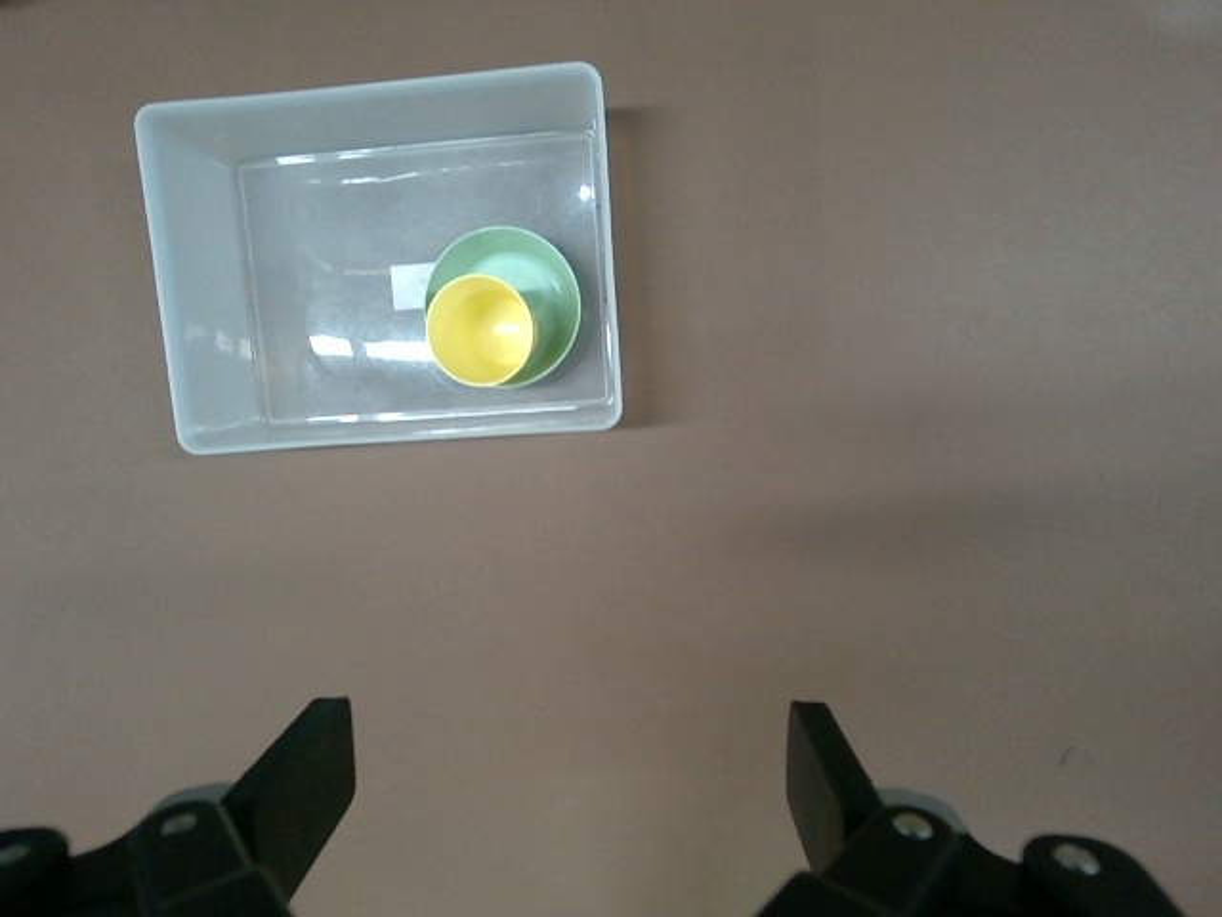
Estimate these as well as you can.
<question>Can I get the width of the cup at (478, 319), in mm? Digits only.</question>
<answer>77</answer>
